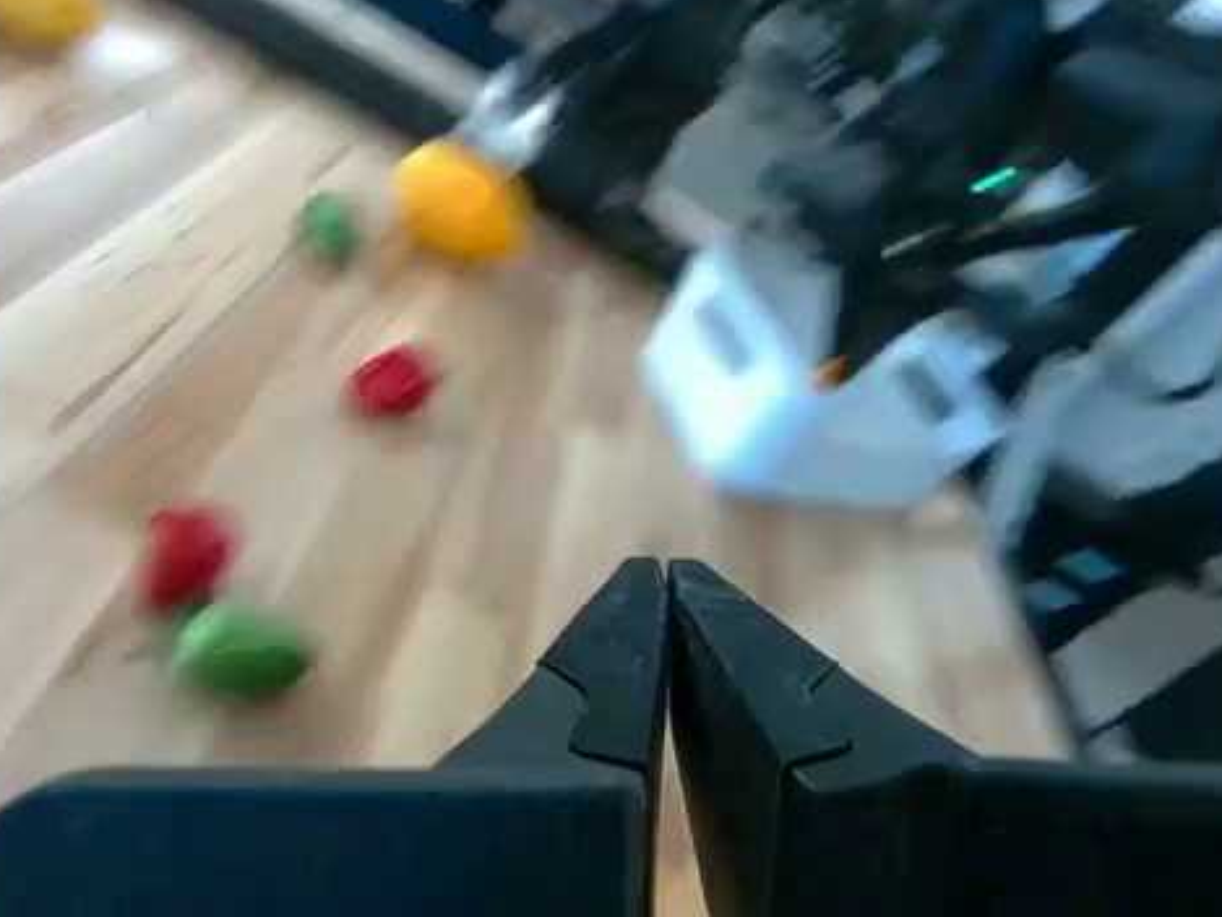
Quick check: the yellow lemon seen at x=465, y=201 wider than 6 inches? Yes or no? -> No
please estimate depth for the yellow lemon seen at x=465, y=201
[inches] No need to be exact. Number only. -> 18
